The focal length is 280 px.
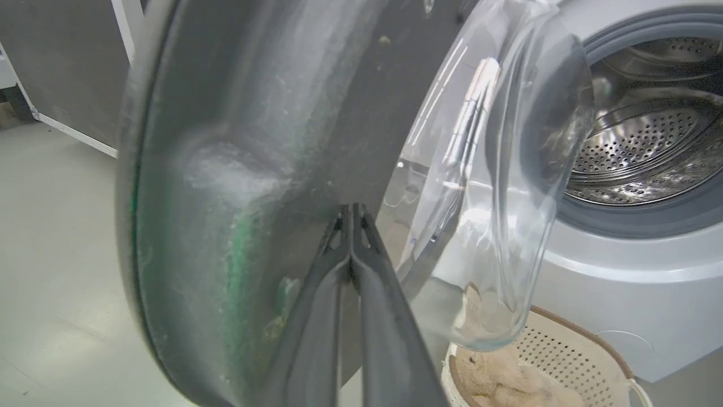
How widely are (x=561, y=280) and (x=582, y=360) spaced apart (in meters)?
0.158

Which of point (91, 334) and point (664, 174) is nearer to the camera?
point (664, 174)

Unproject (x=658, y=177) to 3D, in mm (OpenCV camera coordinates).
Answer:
(465, -32, 403)

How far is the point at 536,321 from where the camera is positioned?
0.528 meters

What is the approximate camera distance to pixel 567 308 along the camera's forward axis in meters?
0.544

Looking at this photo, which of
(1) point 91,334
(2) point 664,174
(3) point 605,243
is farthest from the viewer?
(1) point 91,334

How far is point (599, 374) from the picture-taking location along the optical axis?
485 millimetres

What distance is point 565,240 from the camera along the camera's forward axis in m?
0.497

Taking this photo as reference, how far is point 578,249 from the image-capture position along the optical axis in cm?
49.2

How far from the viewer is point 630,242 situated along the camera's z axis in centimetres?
44.4

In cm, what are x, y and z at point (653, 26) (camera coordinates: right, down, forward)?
(36.6, -21.2, 31.2)

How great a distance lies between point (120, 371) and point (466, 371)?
0.656 metres

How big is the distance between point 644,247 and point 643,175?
12.5 cm

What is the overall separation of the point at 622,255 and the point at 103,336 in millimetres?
1012

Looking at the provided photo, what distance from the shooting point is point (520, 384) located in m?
0.441

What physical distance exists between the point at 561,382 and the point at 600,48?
607 mm

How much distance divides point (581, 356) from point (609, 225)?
10.35 inches

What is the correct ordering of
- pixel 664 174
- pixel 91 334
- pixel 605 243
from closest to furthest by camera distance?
pixel 664 174, pixel 605 243, pixel 91 334

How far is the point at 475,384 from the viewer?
0.473m

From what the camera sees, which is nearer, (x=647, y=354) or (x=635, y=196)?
(x=635, y=196)

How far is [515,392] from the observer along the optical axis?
445 millimetres

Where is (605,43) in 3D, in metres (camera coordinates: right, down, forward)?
(0.326, -0.204, 0.344)
